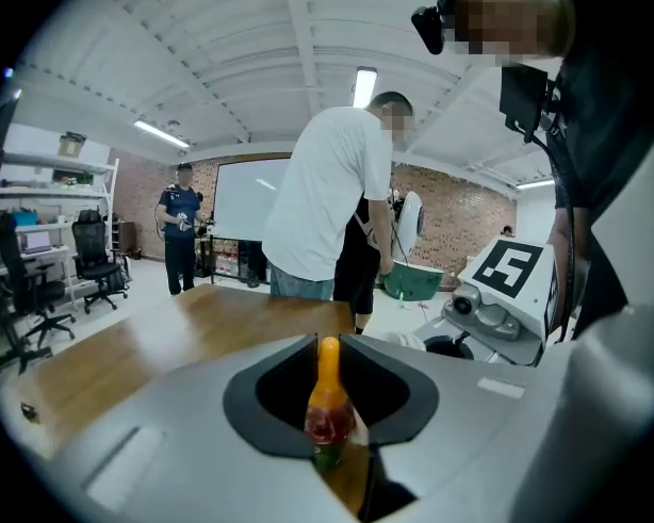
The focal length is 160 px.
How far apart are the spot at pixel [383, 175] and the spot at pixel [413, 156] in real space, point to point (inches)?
About 131.3 in.
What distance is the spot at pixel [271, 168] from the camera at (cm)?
About 150.9 cm.
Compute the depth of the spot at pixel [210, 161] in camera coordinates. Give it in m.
About 2.848 m.
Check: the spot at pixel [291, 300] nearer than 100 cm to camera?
Yes.
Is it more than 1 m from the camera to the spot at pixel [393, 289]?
Yes.
